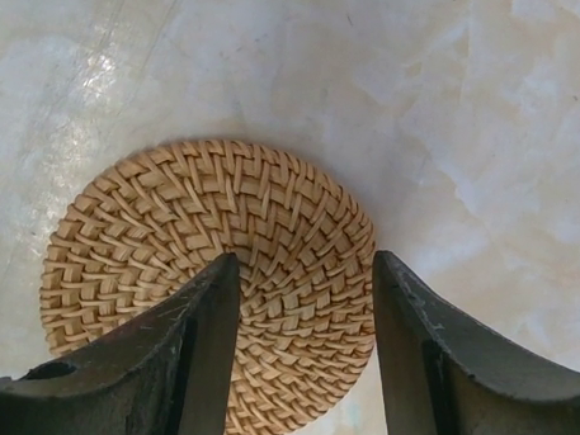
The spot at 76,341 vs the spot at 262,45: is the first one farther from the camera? yes
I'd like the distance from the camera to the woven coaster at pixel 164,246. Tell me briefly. Close to 15.3cm.
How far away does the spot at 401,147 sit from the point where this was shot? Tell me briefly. 15.0cm.
